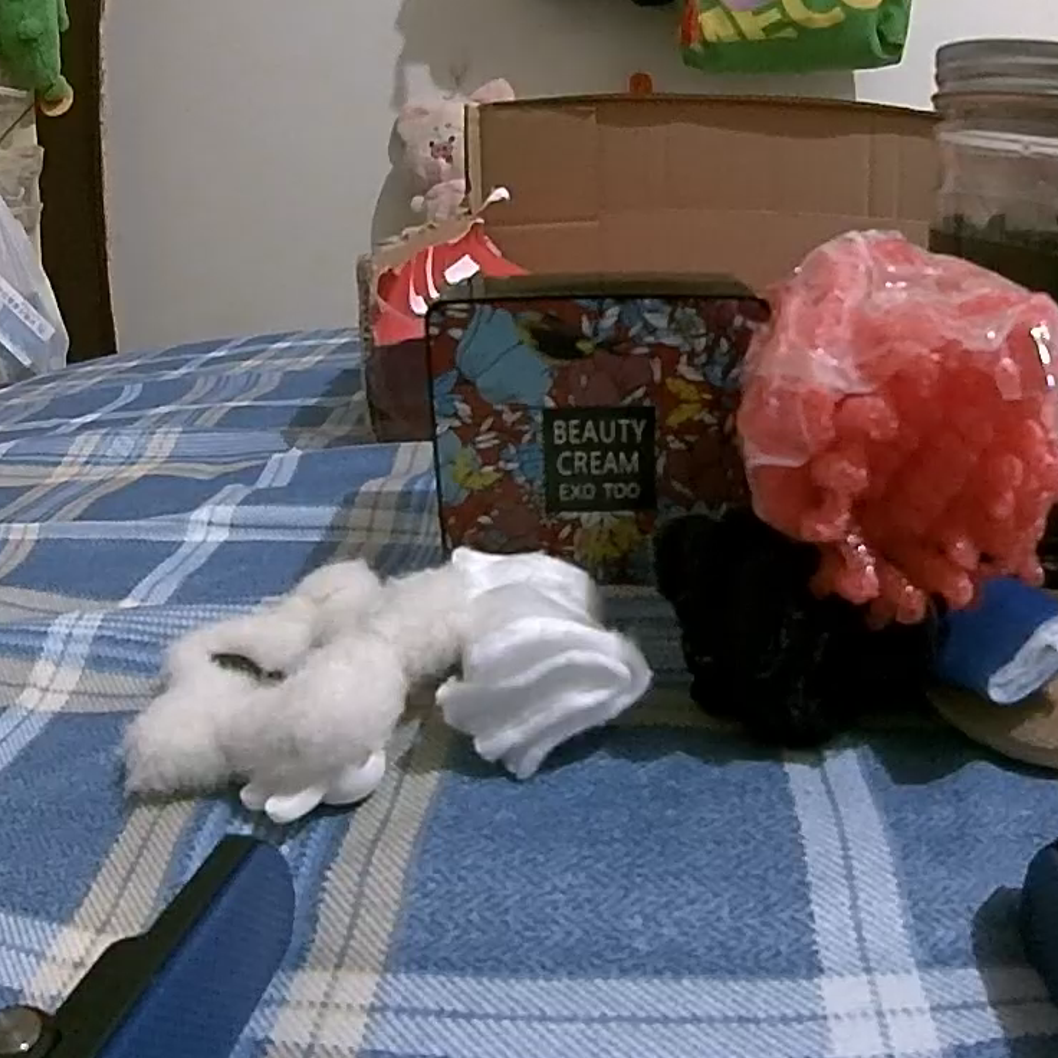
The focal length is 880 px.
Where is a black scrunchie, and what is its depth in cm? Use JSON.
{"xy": [794, 664], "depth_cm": 13.3}
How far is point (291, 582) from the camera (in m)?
0.193
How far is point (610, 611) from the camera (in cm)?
17.9
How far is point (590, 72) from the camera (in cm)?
117.2
